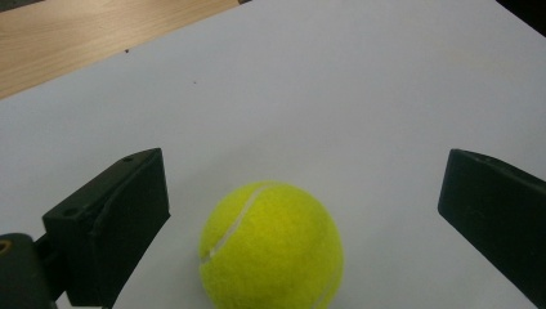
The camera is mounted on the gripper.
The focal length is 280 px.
From the camera's point of view, is the spot at pixel 17,178 or the fuzzy yellow-green tennis ball at pixel 271,247 farther away?
Answer: the spot at pixel 17,178
How far away from the viewer does the spot at pixel 285,171 sit (centimeters)?
Answer: 19 centimeters
Going by depth from the camera, is the spot at pixel 343,205 the nearer one relative to the spot at pixel 402,130? Yes or no?
Answer: yes
If I'm looking through this camera, how far away is the spot at pixel 268,104 (centimeters)?
Answer: 21 centimeters
How far does the spot at pixel 113,13 lie from the point of view of this shot (centimeters)?
Answer: 23 centimeters
The spot at pixel 450,125 is how far from the camera (centimeters)?
Answer: 24 centimeters
